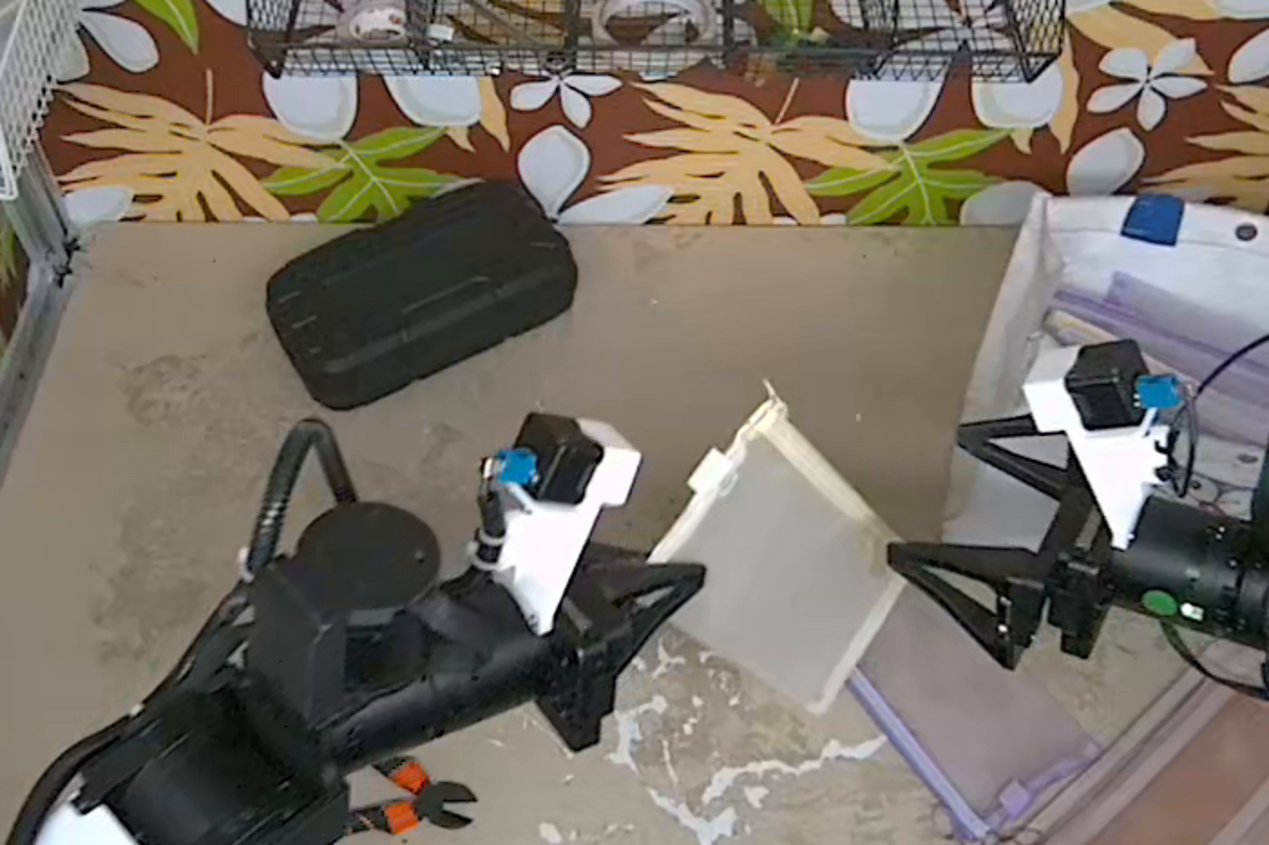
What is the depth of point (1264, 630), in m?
0.595
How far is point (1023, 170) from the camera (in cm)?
121.6
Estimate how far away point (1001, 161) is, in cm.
120.9
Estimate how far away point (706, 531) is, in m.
0.648
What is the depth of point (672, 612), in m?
0.656
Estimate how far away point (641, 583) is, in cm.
62.2
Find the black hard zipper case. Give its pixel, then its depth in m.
(491, 256), 1.146 m
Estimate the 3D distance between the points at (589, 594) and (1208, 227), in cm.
58.8
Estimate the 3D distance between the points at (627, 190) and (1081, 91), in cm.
41.2
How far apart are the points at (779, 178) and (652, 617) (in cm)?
65.8
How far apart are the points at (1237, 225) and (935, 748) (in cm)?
42.7
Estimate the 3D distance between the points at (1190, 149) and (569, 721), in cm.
88.6
